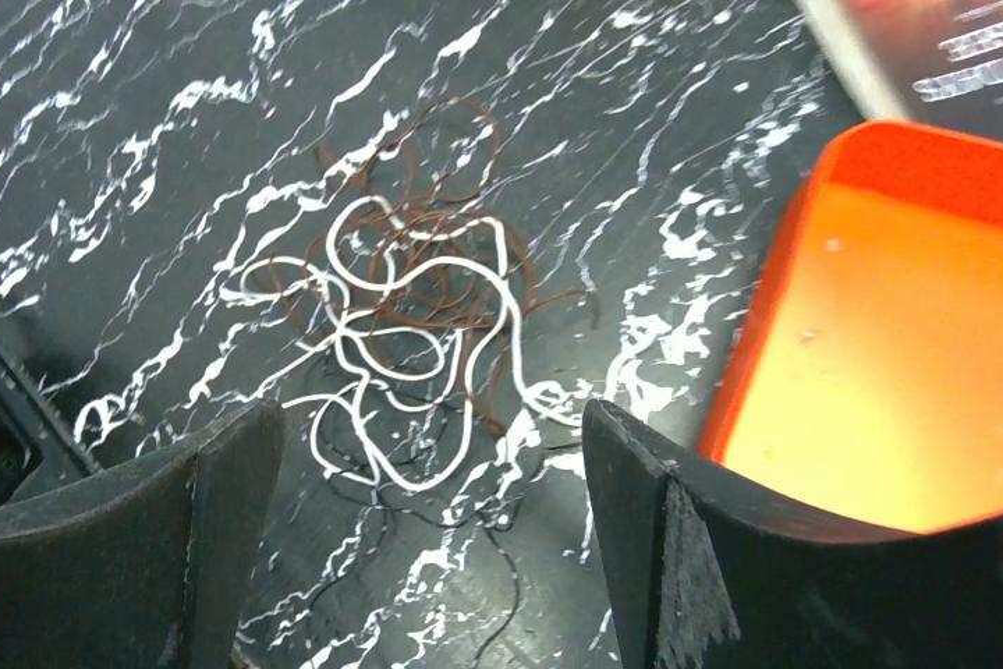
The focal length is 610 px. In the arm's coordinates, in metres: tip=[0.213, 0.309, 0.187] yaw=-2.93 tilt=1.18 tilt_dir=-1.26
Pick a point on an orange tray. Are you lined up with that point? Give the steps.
Orange tray: at (879, 414)
Where the gripper would land, going straight down: (516, 469)
Gap right in the image ≈ 0.173 m
Gap up in the image ≈ 0.019 m
Image right, in the arm's axes = (cos(yaw), sin(yaw)) = (cos(-2.93), sin(-2.93)) = (-0.978, -0.210)
Image up, in the arm's axes = (-sin(yaw), cos(yaw)) = (0.210, -0.978)
Move = gap right × image right + gap up × image up = 0.173 × (-0.978, -0.210) + 0.019 × (0.210, -0.978) = (-0.165, -0.055) m
New position = tip + move = (0.213, 0.309) + (-0.165, -0.055) = (0.048, 0.254) m
Length of the move = √((-0.165)² + (-0.055)²) = 0.174 m
Lined up (within 0.02 m)? 0.174 ≥ 0.02, so no
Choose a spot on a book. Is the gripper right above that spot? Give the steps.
Book: at (941, 62)
Where the gripper would land, going straight down: (516, 469)
Gap right in the image ≈ 0.230 m
Gap up in the image ≈ 0.197 m
Image right, in the arm's axes = (cos(yaw), sin(yaw)) = (cos(-2.93), sin(-2.93)) = (-0.978, -0.210)
Image up, in the arm's axes = (-sin(yaw), cos(yaw)) = (0.210, -0.978)
Move = gap right × image right + gap up × image up = 0.230 × (-0.978, -0.210) + 0.197 × (0.210, -0.978) = (-0.184, -0.241) m
New position = tip + move = (0.213, 0.309) + (-0.184, -0.241) = (0.029, 0.068) m
Length of the move = √((-0.184)² + (-0.241)²) = 0.303 m
Lined up (within 0.02 m)? 0.303 ≥ 0.02, so no
